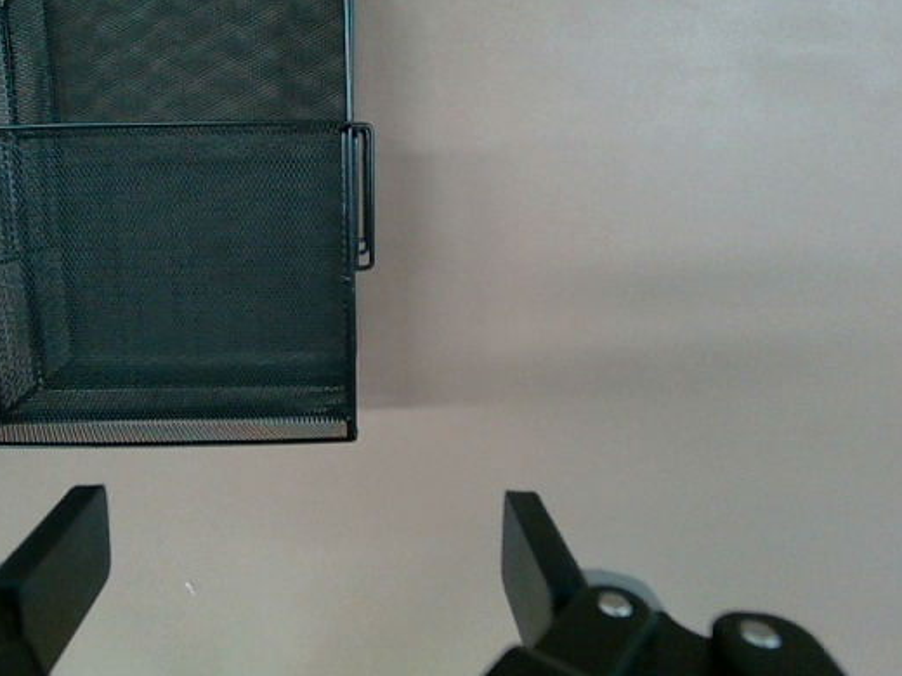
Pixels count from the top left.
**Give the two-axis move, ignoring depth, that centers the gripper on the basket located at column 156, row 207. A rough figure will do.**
15 cm to the left and 6 cm up, then it's aligned.

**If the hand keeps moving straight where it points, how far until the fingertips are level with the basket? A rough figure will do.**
39 cm more.

